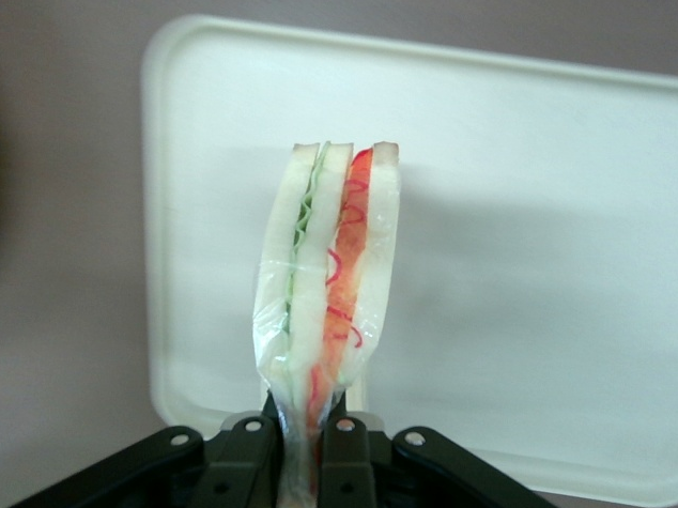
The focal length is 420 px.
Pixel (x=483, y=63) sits 21.5 cm from the camera.
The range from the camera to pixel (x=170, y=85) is 23.0 cm.
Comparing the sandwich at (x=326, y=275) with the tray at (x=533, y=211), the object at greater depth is the tray.
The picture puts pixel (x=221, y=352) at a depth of 28.1 cm.
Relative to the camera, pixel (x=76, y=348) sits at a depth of 29.2 cm.
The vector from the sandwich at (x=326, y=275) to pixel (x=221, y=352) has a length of 17.8 cm.
